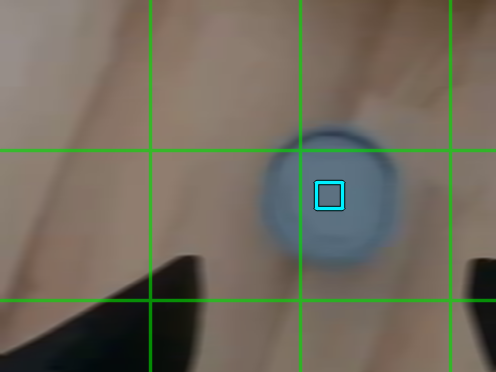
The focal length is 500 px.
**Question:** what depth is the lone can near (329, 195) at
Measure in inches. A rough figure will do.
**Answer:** 9 inches

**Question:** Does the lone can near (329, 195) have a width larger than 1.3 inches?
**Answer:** yes

